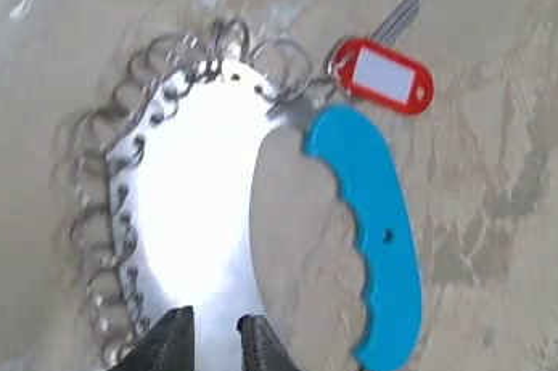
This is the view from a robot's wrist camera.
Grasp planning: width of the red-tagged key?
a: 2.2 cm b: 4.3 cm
a
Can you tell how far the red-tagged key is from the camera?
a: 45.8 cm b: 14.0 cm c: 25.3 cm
c
